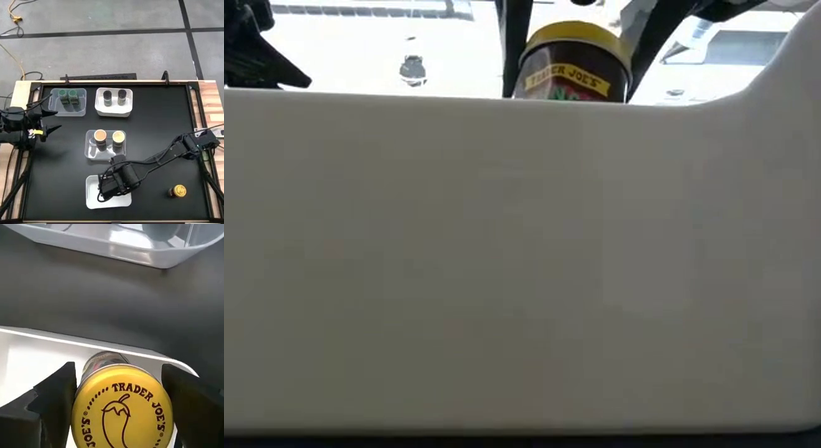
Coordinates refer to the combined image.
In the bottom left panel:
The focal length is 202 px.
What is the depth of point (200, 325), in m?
0.20
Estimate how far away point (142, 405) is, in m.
0.08
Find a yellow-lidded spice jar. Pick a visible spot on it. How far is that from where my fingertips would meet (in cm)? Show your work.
Where the fingertips would meet: at (120, 371), depth ≈ 10.9 cm
Yellow-lidded spice jar: at (122, 411), depth ≈ 8.5 cm
Forward = object depth - fingertip depth = 8.5 - 10.9 = -2.4 cm
Right of the fingertips ≈ -0.1 cm
Down from the fingertips ≈ 1.3 cm
Total distance = √(forward² + right² + down²) = √((-2.4)² + (-0.1)² + 1.3²) = 2.7 cm
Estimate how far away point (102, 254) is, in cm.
20.2
